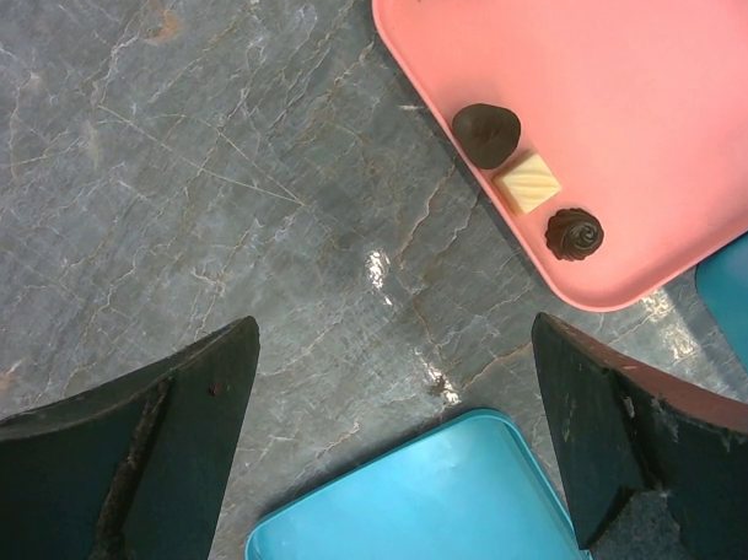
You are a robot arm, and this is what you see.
Question: Holding the white square chocolate at (528, 184) still, which way must the gripper be shifted, left or right as the camera sees it, to end up at the white square chocolate at (528, 184)?
Answer: right

Question: With y measured upward from the image's bottom edge, is the y of the dark chocolate at (486, 130) less than the y of the blue lid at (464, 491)?
Answer: no

Question: Hit the pink tray at (642, 80) sideways toward the farthest side edge of the frame. Which way is that, right or left?
Answer: left

